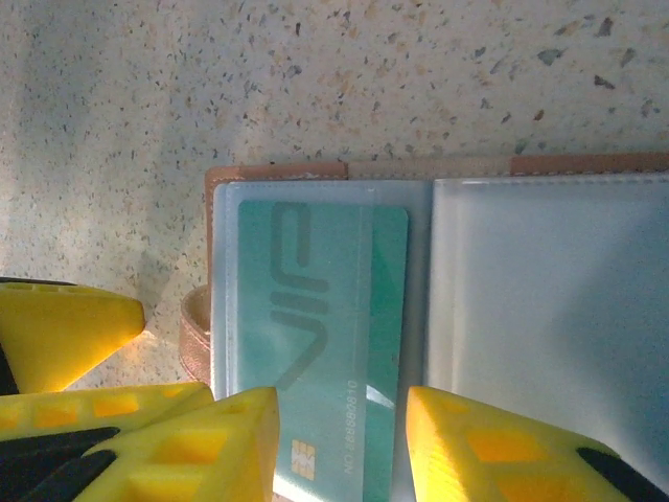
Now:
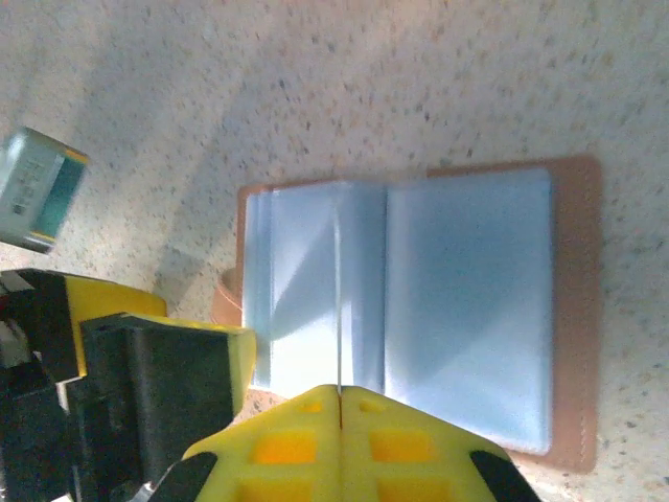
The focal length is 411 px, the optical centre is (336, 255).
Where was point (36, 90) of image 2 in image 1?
out of view
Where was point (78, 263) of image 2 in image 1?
[51, 253]
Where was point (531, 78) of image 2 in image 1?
out of view
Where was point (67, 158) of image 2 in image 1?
moved
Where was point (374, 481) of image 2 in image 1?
on the gripper
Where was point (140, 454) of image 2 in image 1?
moved
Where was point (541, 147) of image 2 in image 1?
out of view
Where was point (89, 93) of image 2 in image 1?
[30, 35]
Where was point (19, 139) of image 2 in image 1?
moved
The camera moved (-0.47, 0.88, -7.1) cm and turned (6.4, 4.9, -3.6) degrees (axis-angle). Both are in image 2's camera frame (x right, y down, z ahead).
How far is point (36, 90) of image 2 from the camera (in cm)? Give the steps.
Same point in image 1: out of view, so can't triangulate
Depth by eye ≈ 35.2 cm
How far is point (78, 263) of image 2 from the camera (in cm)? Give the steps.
Same point in image 1: (51, 253)
Lens distortion: small
With the camera's turn undone = (51, 253) rotated by (-6.4, -4.9, 3.6) degrees = (-6, 280)
Shift in x = -6 - 78 = -84 px
Pixels from centre = -6 - 336 = -342 px
Depth = (focal length · move right - pixels from centre · move ahead) / shift = (411 · (-0.47) - (-342) · (-7.1)) / (-84) = (-193.17 - 2428.2) / (-84) = -2621.37 / (-84) = 31.2 cm
